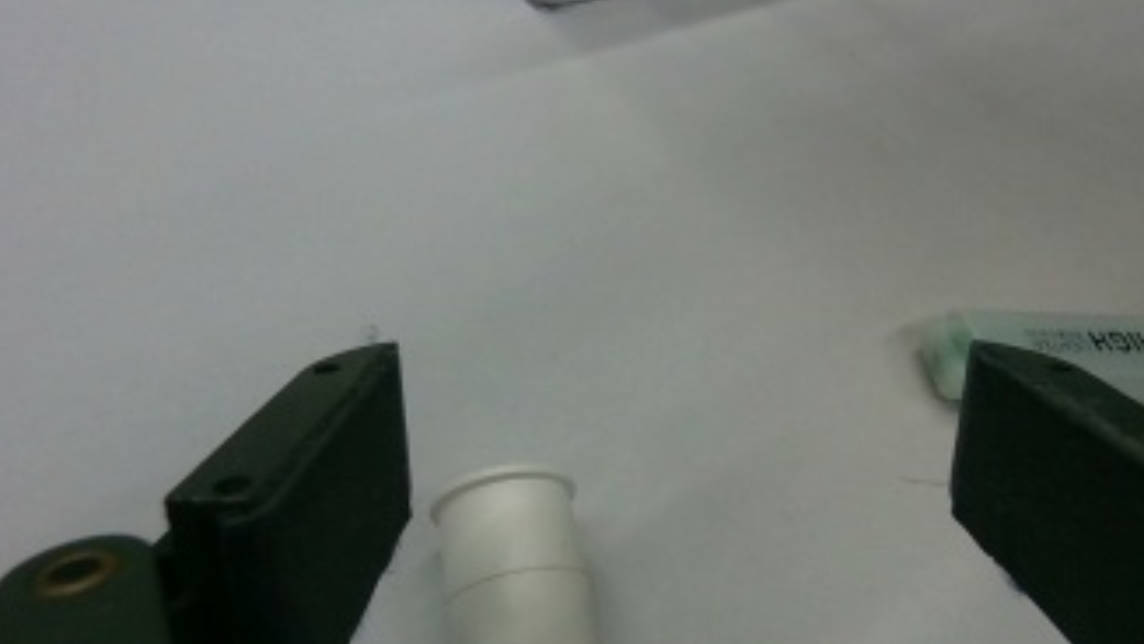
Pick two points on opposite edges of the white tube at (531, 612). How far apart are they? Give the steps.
Actual size ≈ 2.3 cm
Edge pixels: (451, 624), (593, 604)
Size in pixels = sqrt((593 - 451)^2 + (624 - 604)^2) = 143 px
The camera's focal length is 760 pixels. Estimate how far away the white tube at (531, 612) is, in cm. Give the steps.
Depth = focal length * actual size / size in pixels = 760 * 2.3 / 143 = 12.2 cm
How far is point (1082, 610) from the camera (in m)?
0.078
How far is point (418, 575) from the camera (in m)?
0.142
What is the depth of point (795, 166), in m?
0.235
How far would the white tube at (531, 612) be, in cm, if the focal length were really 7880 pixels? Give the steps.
Depth = focal length * actual size / size in pixels = 7880 * 2.3 / 143 = 126.7 cm
